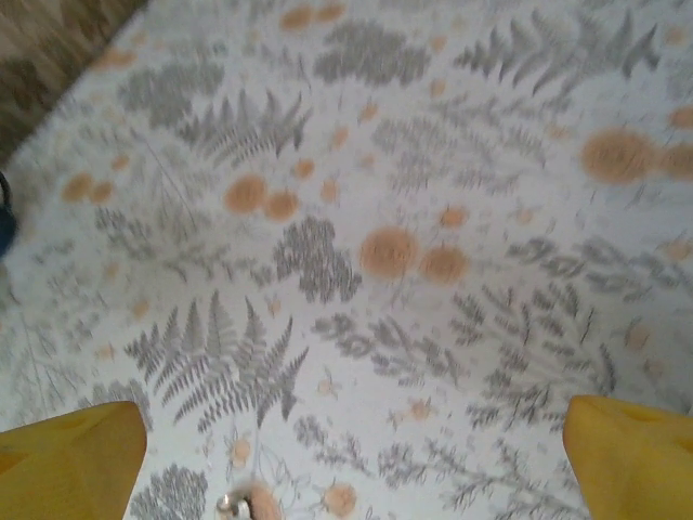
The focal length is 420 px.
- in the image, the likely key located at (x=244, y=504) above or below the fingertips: below
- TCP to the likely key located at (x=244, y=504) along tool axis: 0.102 meters
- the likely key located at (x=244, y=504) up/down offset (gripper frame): down by 0.175 meters
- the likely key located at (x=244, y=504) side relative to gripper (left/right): left
